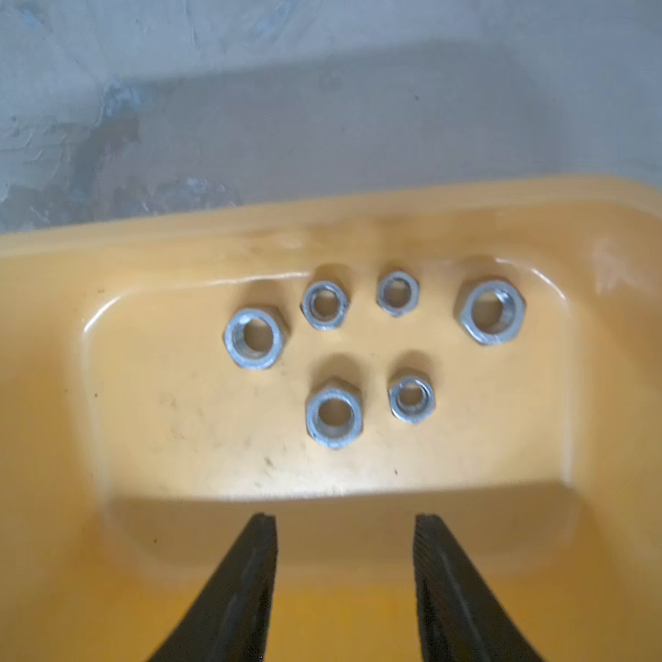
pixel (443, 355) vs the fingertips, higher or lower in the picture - higher
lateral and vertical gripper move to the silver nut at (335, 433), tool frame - left 0.01 m, then down 0.02 m
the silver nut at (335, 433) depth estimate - 0.16 m
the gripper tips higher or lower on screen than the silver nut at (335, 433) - lower
